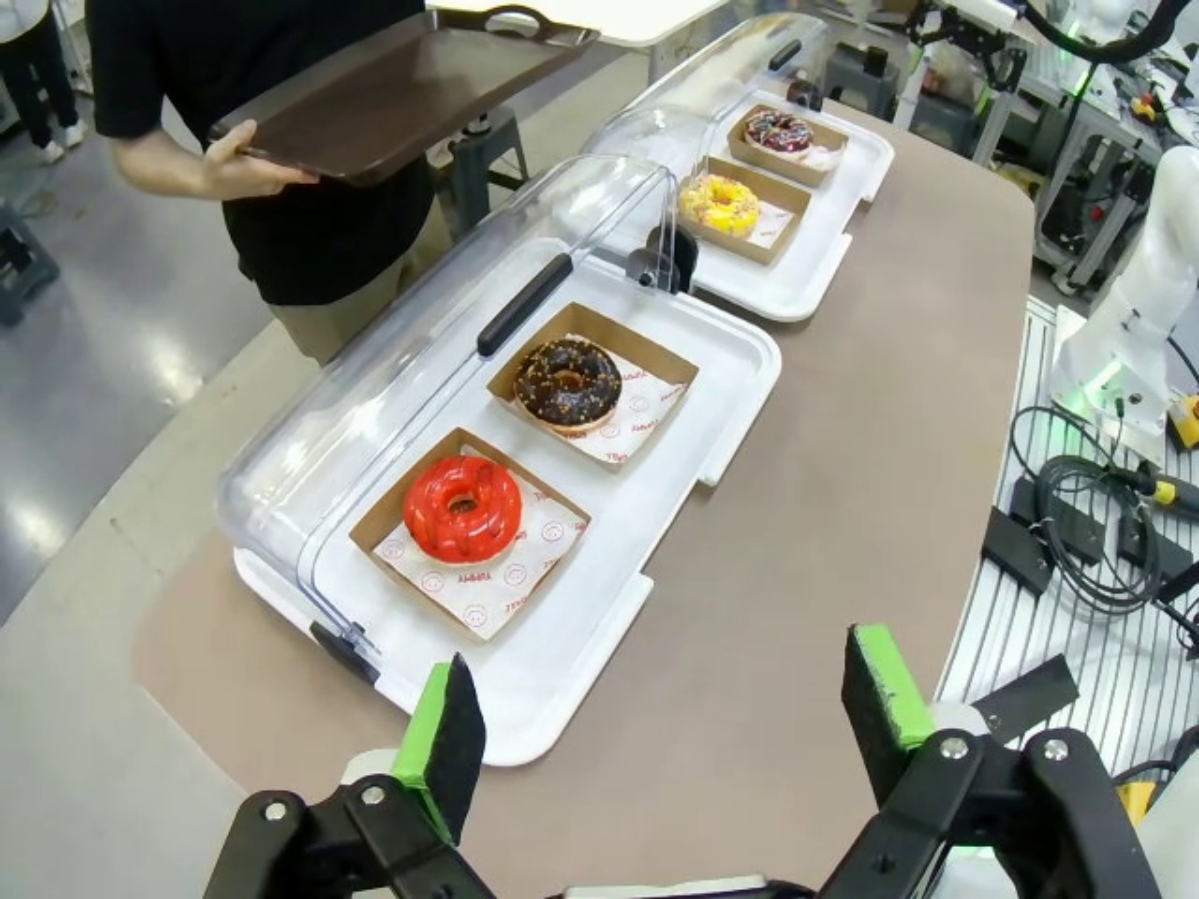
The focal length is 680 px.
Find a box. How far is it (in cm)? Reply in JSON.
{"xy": [634, 422], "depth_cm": 59.1}
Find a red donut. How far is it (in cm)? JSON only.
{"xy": [463, 504], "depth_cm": 51.8}
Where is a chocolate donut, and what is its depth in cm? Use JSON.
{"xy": [568, 383], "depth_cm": 58.6}
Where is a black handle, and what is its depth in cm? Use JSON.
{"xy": [559, 266], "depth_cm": 42.1}
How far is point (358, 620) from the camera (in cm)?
48.8
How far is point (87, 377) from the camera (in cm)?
172.0
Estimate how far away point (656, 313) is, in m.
0.649
